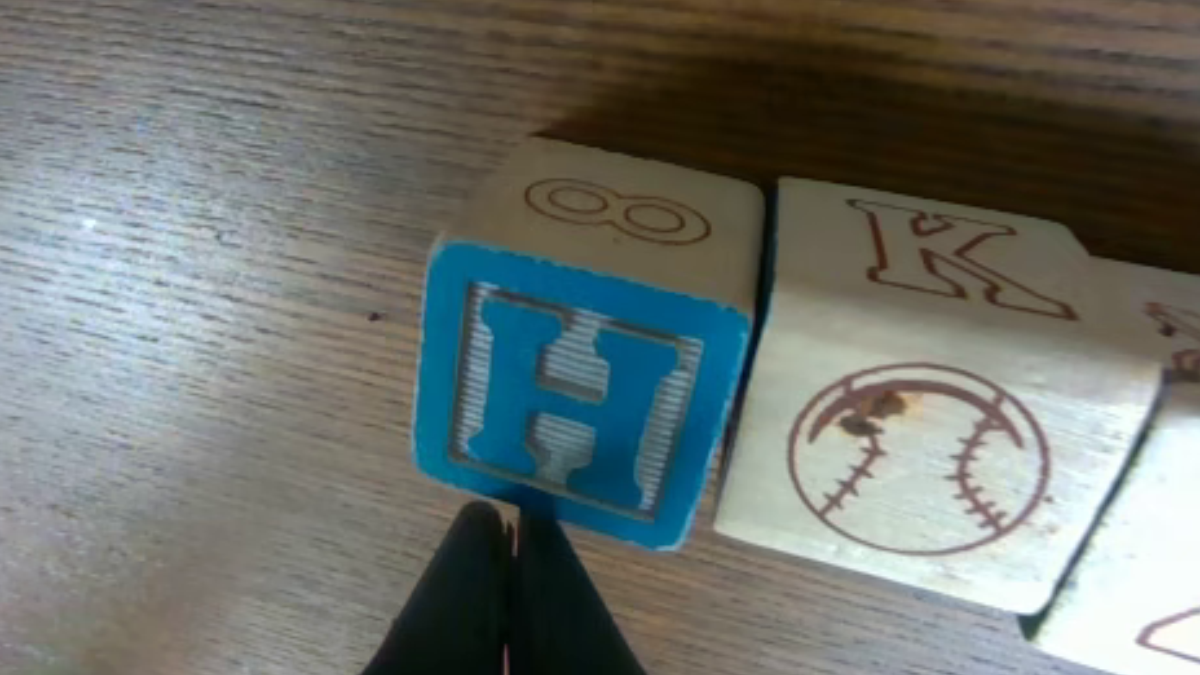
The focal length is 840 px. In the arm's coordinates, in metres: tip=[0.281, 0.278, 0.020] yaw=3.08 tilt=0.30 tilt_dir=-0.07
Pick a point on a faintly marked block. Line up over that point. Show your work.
Faintly marked block: at (598, 254)
Where the gripper would land: (562, 402)
Error right in the image ≈ 0.009 m
Error up in the image ≈ 0.038 m
Image right, in the arm's axes = (cos(yaw), sin(yaw)) = (cos(3.08), sin(3.08)) = (-0.998, 0.062)
Image up, in the arm's axes = (-sin(yaw), cos(yaw)) = (-0.062, -0.998)
Move = error right × image right + error up × image up = 0.009 × (-0.998, 0.062) + 0.038 × (-0.062, -0.998) = (-0.011, -0.037) m
Goal = tip + move = (0.281, 0.278) + (-0.011, -0.037) = (0.270, 0.241) m
Distance to move = √((-0.011)² + (-0.037)²) = 0.039 m
Lined up before moving (within 0.02 m)? 0.039 ≥ 0.02, so no
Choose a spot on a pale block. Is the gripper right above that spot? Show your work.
Pale block: at (1196, 603)
Where the gripper would land: (562, 402)
Error right in the image ≈ 0.062 m
Error up in the image ≈ 0.013 m, ignoring height (the point only appears below the landing spot because of the viewpoint)
Image right, in the arm's axes = (cos(yaw), sin(yaw)) = (cos(3.08), sin(3.08)) = (-0.998, 0.062)
Image up, in the arm's axes = (-sin(yaw), cos(yaw)) = (-0.062, -0.998)
Move = error right × image right + error up × image up = 0.062 × (-0.998, 0.062) + 0.013 × (-0.062, -0.998) = (-0.063, -0.009) m
Goal = tip + move = (0.281, 0.278) + (-0.063, -0.009) = (0.218, 0.269) m
Distance to move = √((-0.063)² + (-0.009)²) = 0.064 m
Lined up (within 0.02 m)? 0.064 ≥ 0.02, so no
